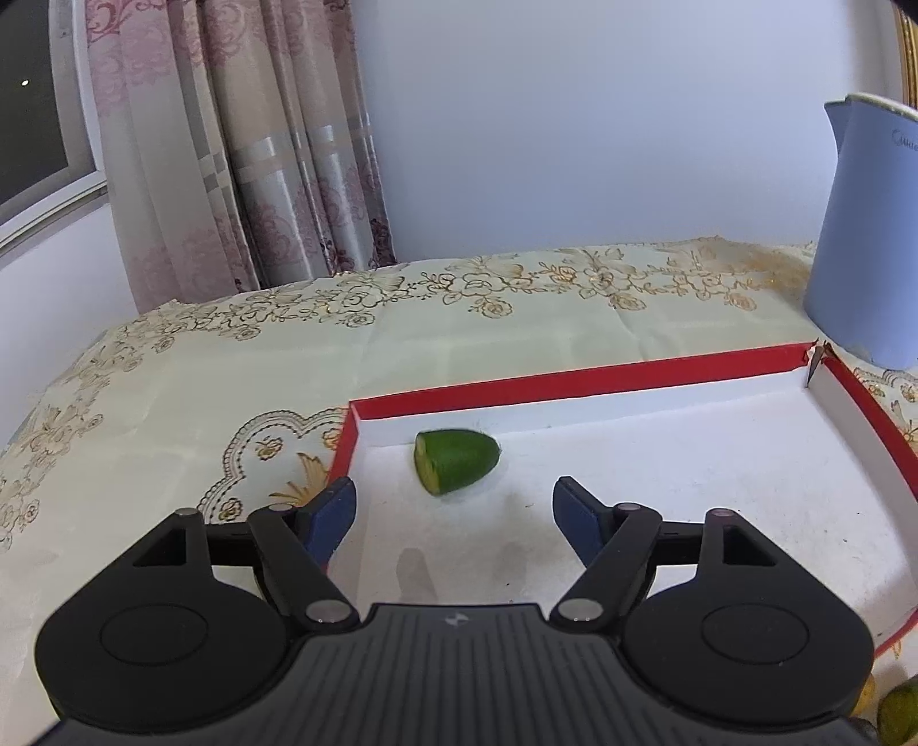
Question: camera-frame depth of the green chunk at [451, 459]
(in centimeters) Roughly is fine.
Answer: 21 centimeters

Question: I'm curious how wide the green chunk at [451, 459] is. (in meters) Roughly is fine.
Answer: 0.03 meters

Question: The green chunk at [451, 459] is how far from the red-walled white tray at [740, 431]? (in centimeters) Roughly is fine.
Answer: 17 centimeters

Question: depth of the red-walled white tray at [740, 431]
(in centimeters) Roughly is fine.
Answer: 21 centimeters

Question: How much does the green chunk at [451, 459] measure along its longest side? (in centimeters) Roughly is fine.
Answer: 4 centimeters

